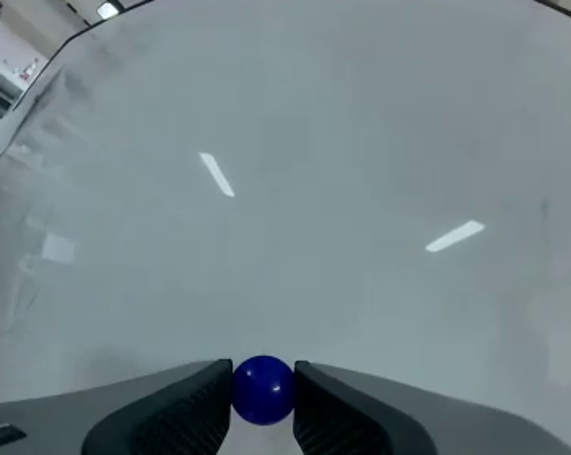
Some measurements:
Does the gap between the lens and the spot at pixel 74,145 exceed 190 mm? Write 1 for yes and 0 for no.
1
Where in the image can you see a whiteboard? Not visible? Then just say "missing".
334,181
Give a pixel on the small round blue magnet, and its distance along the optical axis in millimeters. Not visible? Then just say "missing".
262,392, 94 mm
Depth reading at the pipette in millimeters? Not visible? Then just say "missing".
missing
